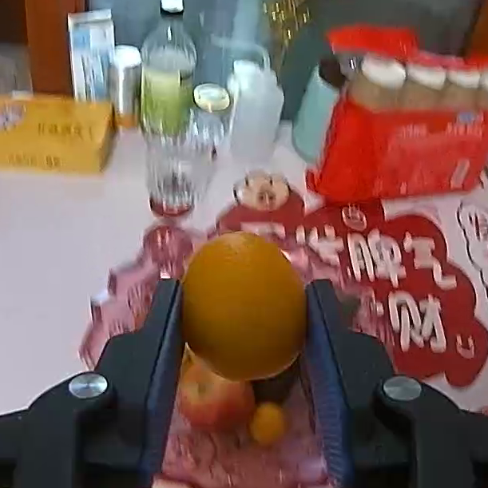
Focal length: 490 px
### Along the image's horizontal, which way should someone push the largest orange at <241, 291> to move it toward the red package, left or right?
Right

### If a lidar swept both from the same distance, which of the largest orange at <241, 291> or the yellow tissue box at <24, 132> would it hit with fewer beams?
The largest orange

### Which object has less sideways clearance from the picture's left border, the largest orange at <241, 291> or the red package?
The largest orange

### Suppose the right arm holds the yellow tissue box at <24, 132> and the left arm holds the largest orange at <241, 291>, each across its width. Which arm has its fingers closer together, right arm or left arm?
Left arm

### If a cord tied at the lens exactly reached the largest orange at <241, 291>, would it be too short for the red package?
Yes

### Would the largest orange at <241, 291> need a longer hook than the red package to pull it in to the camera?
No

